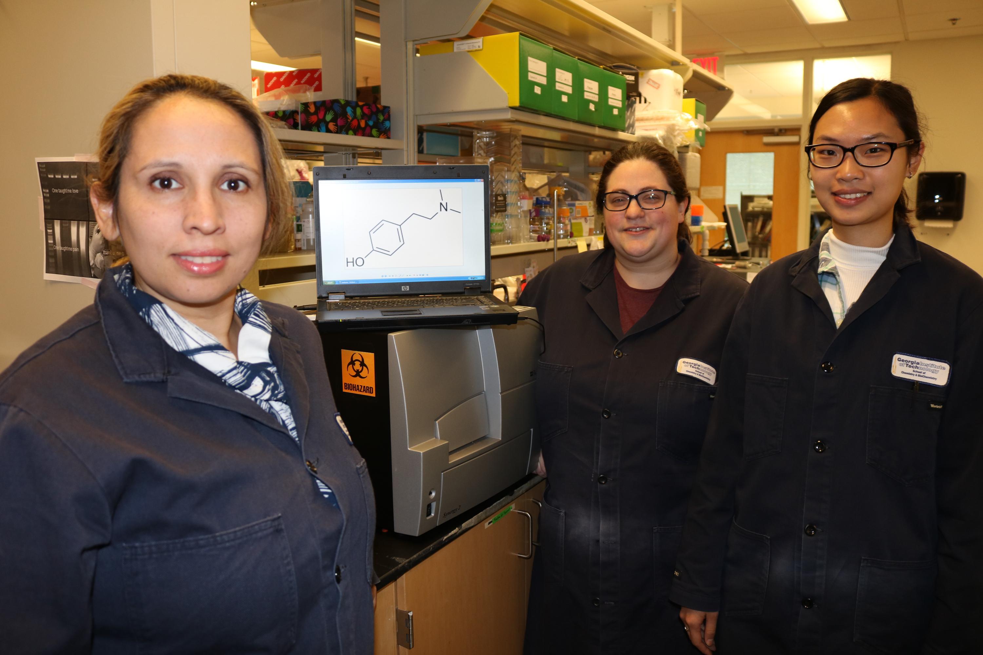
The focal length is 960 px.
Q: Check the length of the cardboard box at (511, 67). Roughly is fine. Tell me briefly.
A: About 1 foot.
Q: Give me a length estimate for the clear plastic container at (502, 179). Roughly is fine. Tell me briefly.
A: Best guess, 1 foot.
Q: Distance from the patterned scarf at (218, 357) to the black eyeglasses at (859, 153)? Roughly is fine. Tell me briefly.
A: About 3 feet.
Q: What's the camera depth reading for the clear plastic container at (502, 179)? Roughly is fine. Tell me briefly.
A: Looks like 8 feet.
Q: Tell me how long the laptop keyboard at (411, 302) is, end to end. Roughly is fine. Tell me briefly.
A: It's 1 foot long.
